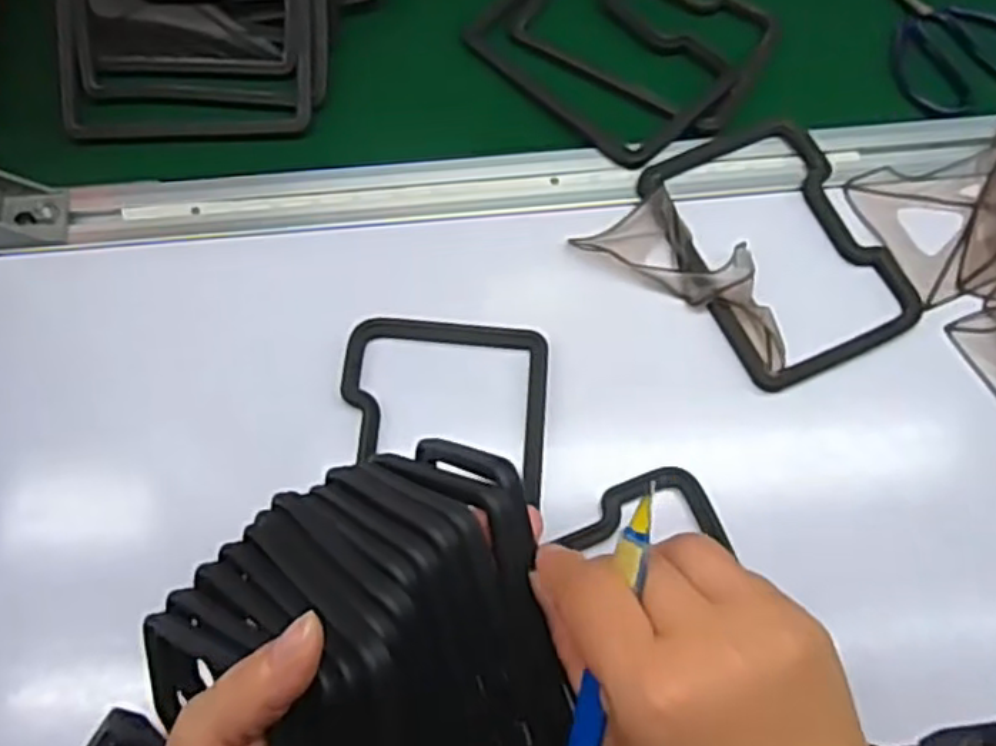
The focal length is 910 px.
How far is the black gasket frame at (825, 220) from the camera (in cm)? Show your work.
Endpoints: (706, 140), (850, 362)
Physical size: about 14.6 cm
Size in the image = sqrt((850 - 706)^2 + (362 - 140)^2) = 265 px
Depth = focal length * physical size / size in the image = 910 * 14.6 / 265 = 50.1 cm
